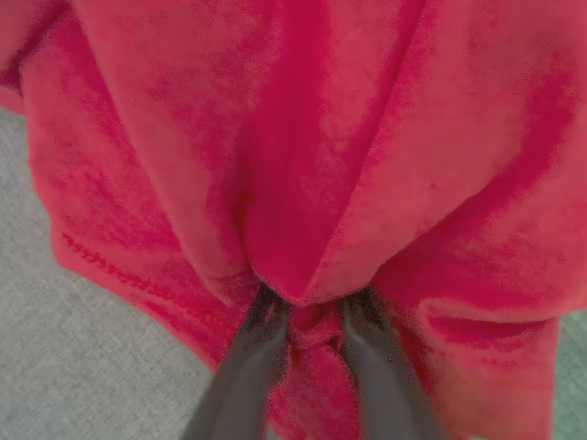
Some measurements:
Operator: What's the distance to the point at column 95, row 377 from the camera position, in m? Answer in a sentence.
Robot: In this image, the depth of the point at column 95, row 377 is roughly 0.106m.
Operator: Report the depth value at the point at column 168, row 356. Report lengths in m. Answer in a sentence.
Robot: The range from the camera to the point at column 168, row 356 is 0.106m.
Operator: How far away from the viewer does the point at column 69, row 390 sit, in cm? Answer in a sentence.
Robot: Seen from the camera, the point at column 69, row 390 lies at a depth of 10.7cm.
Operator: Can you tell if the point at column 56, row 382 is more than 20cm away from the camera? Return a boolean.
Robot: False
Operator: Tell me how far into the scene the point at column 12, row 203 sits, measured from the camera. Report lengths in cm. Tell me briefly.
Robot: The point at column 12, row 203 sits 11.1cm from the camera.
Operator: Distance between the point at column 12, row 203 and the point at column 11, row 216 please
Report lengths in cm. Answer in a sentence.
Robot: The point at column 12, row 203 and the point at column 11, row 216 sit about 0.4cm from each other.
